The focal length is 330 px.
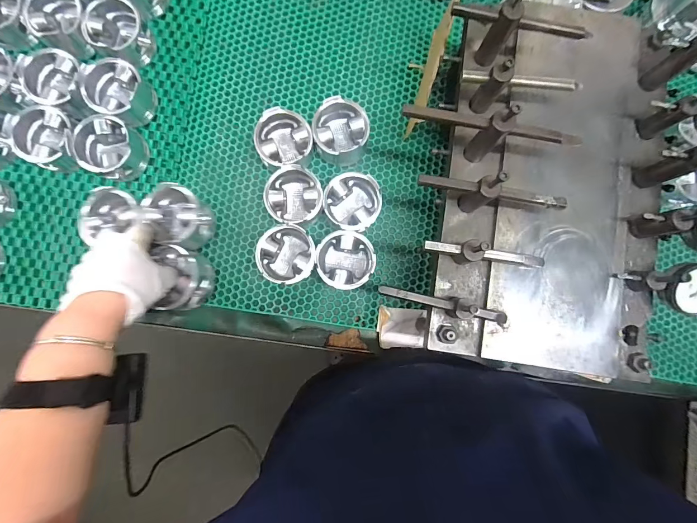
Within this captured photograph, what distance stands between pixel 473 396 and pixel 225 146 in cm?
46.2

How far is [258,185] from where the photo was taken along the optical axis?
0.491 meters

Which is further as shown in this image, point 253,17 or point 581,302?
point 253,17

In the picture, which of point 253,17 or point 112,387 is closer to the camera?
point 112,387

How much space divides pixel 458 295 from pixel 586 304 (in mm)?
141

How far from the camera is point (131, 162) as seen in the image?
0.456 meters

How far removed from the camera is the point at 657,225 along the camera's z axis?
13.64 inches

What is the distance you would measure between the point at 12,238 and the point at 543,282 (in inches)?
28.03

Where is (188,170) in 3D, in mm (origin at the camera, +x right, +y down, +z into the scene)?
(-239, -136, 490)

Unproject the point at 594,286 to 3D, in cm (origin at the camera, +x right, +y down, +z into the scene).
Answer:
(27.2, 2.7, 36.7)

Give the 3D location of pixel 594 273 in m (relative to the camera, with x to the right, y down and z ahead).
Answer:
(0.274, 0.014, 0.368)

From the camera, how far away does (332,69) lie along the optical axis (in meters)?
0.514

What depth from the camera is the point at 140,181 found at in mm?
482

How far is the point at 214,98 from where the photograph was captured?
50.0 cm

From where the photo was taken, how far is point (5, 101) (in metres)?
0.463

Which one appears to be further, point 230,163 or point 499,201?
point 230,163

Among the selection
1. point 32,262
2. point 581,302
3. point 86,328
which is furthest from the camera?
point 32,262

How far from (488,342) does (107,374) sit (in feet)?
1.265

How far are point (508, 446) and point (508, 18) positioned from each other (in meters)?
0.386

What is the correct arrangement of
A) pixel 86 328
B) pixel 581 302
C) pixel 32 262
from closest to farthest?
pixel 86 328 → pixel 581 302 → pixel 32 262

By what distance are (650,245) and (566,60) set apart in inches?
9.37

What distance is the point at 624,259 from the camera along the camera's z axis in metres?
0.376

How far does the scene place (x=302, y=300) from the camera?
1.563 feet
